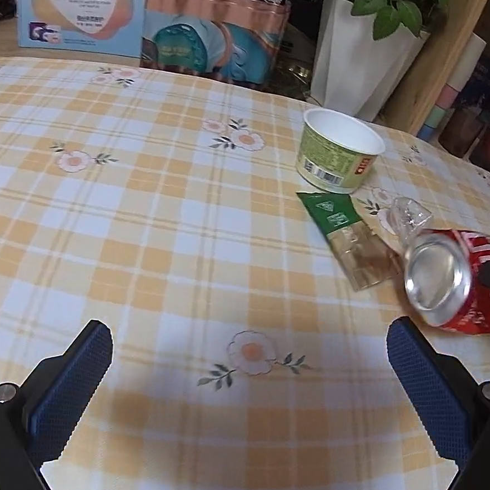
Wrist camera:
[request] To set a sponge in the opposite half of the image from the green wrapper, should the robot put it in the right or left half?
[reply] left
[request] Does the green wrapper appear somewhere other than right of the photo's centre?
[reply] no
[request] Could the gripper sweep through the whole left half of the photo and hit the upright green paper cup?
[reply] no
